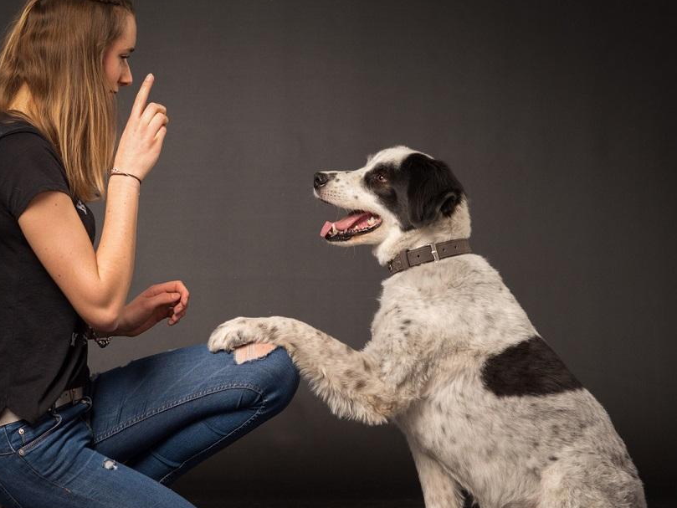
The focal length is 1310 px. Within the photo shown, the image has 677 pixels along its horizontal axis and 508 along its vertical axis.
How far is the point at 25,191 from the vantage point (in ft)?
9.93

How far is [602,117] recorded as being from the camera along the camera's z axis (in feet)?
19.4

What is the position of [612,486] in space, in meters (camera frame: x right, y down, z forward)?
(0.74, 0.63, 3.53)

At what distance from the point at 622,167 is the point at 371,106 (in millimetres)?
1165

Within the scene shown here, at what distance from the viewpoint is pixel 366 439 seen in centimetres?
542

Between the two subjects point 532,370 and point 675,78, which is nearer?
point 532,370

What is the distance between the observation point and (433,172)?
382cm

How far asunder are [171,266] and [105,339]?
7.36 ft

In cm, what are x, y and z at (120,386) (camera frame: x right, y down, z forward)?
(-59, 35, 351)

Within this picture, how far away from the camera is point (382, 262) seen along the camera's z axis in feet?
12.9

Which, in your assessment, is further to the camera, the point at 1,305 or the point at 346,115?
the point at 346,115

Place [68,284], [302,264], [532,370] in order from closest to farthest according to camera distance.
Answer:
[68,284], [532,370], [302,264]

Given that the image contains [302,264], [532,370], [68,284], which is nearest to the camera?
[68,284]

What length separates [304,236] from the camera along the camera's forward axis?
18.9ft

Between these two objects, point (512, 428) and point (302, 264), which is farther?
point (302, 264)

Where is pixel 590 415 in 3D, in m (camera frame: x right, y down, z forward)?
(0.70, 0.45, 3.62)

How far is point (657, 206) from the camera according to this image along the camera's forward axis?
5916 millimetres

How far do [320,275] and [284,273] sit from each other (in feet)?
0.53

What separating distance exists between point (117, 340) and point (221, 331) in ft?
7.54

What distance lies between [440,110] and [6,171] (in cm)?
306

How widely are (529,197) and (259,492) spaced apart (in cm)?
189

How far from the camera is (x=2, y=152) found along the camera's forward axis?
3.08 meters

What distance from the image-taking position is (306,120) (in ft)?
19.0
